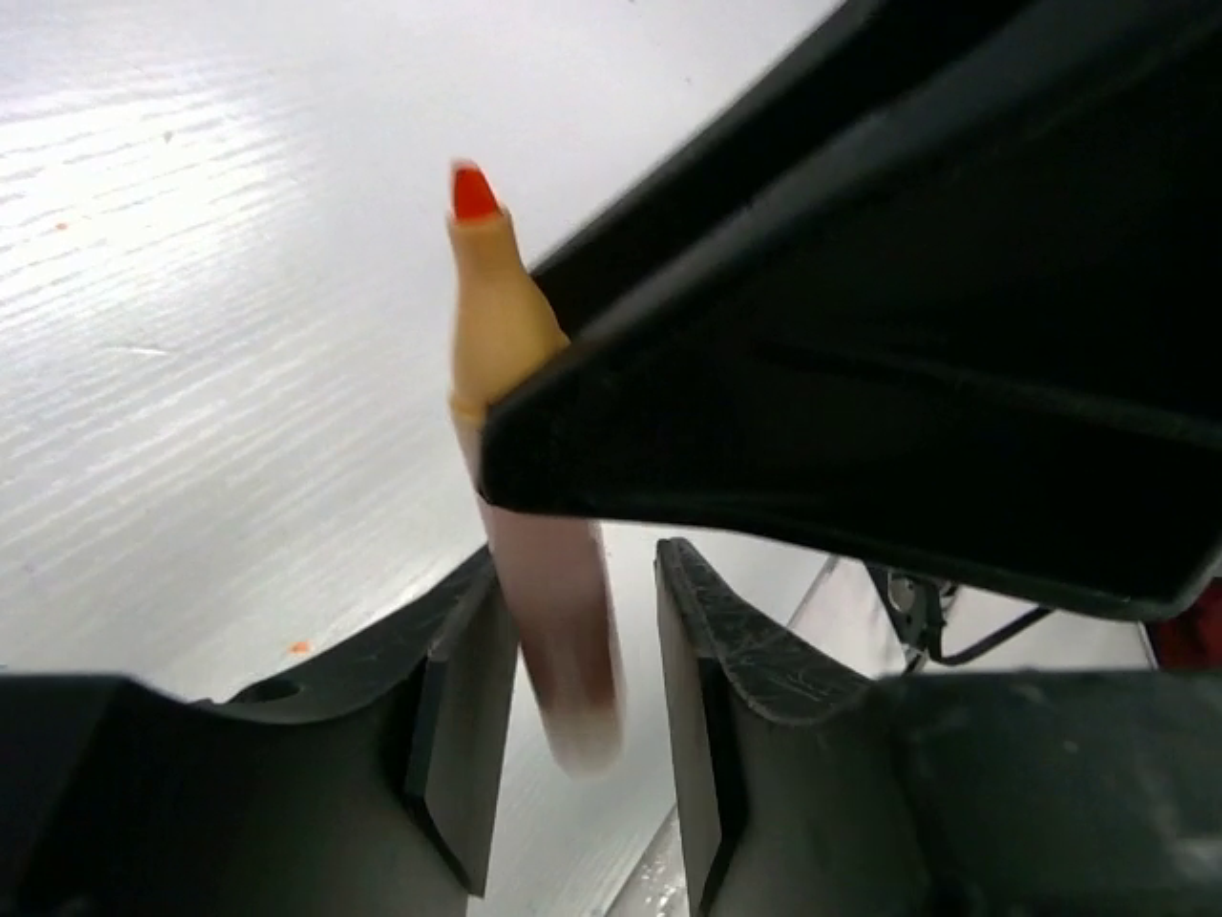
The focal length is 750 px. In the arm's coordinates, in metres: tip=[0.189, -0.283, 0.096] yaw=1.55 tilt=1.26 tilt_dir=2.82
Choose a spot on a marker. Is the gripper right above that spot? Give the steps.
Marker: pixel (548, 562)
Where the gripper would land: (380, 585)
Gap right in the image ≈ -0.035 m, after correcting for the viewing angle (in raw pixels, the point is right of the landing spot)
Gap up in the image ≈ -0.009 m, after correcting for the viewing angle (in raw pixels, the point is above the landing spot)
Image right, in the arm's axes = (cos(yaw), sin(yaw)) = (cos(1.55), sin(1.55)) = (0.021, 1.000)
Image up, in the arm's axes = (-sin(yaw), cos(yaw)) = (-1.000, 0.021)
Move = gap right · image right + gap up · image up = -0.035 · (0.021, 1.000) + (-0.009) · (-1.000, 0.021) = (0.008, -0.035) m
Target = tip + move = (0.189, -0.283) + (0.008, -0.035) = (0.197, -0.318) m
Distance to move = √(0.008² + (-0.035)²) = 0.036 m
Lined up (within 0.02 m)? 0.036 ≥ 0.02, so no
